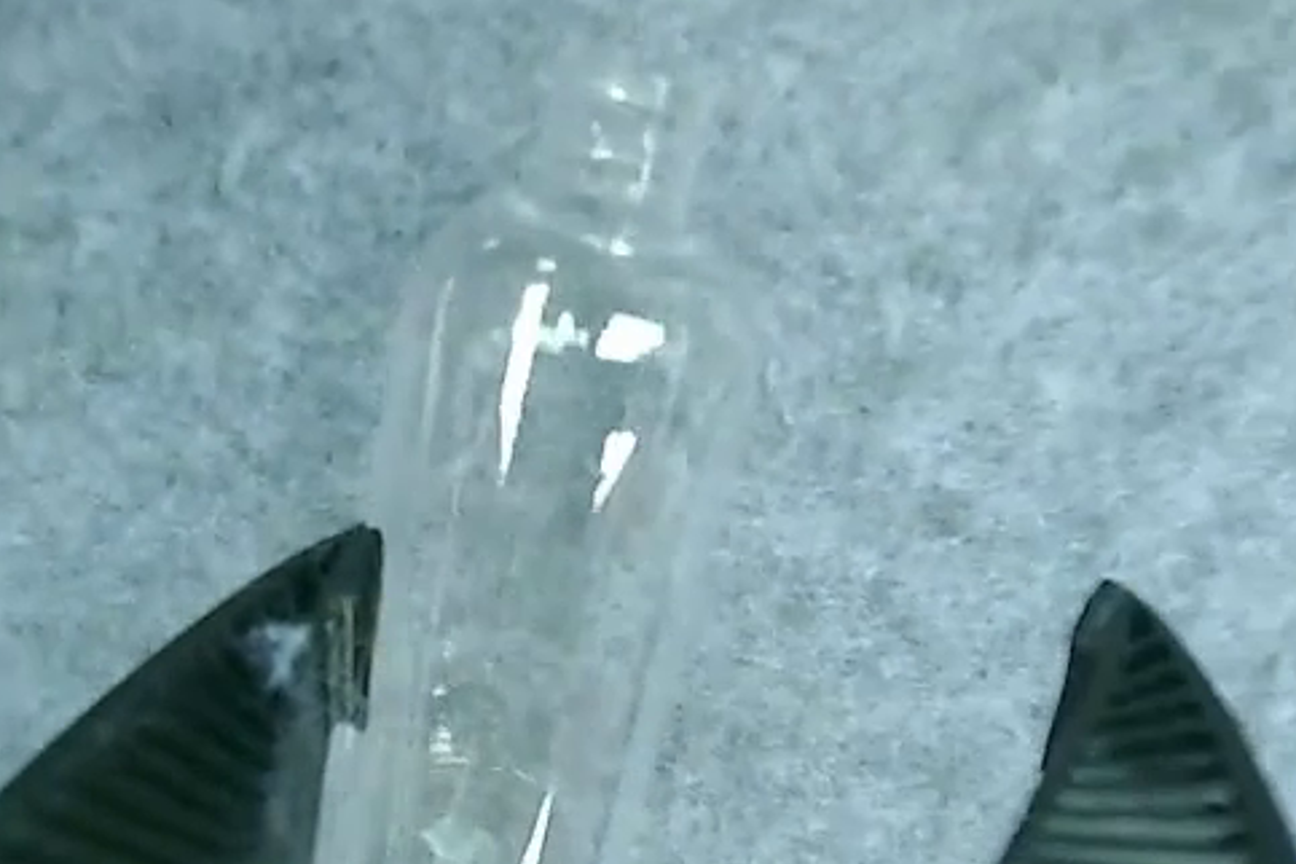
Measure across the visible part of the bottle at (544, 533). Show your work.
True size ≈ 4.5 cm
Opposite edges: (372, 507), (691, 556)
Apparent size = √((691 − 372)² + (556 − 507)²) = 323 px
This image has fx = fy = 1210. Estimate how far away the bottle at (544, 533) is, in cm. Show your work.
Distance = focal length × true size ÷ apparent size = 1210 × 4.5 ÷ 323 = 16.9 cm
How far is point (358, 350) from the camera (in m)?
0.160
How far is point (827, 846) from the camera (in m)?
0.190
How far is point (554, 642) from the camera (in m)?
0.177
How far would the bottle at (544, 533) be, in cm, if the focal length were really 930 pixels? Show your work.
Distance = focal length × true size ÷ apparent size = 930 × 4.5 ÷ 323 = 13.0 cm
